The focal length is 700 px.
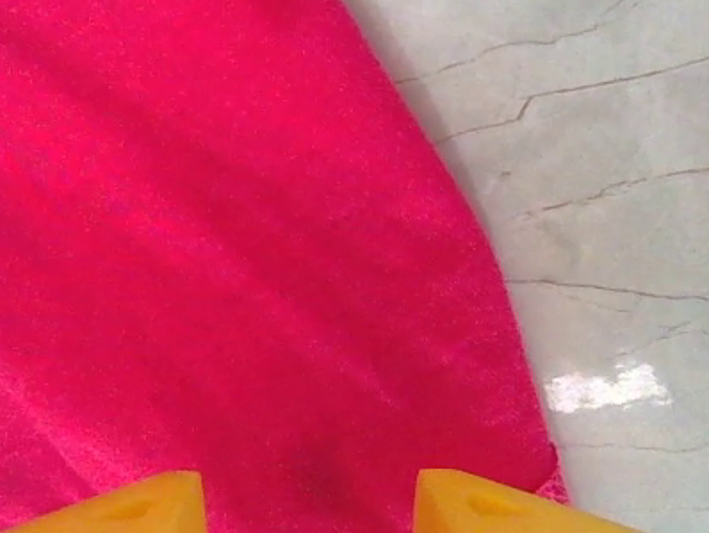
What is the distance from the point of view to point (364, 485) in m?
0.132

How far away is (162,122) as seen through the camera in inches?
4.65

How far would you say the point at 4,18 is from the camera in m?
0.116

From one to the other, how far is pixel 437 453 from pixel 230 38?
8.0cm

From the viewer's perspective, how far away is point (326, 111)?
112 mm

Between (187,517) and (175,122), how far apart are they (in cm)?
6.6

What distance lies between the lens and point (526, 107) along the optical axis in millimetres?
107

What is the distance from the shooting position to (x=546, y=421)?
0.124 m

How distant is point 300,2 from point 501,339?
6.4cm

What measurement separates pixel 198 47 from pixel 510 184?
0.182 ft

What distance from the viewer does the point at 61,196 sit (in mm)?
125

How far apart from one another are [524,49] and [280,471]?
8.6 cm

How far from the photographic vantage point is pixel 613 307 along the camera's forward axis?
115mm

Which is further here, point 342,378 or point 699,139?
point 342,378

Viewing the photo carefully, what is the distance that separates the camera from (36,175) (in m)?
0.124

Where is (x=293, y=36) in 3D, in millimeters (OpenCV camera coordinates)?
(-10, -37, 110)

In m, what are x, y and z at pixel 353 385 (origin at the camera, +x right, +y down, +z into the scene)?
(0.000, 0.021, 0.127)

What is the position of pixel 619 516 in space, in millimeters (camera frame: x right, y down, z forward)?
(46, 43, 127)
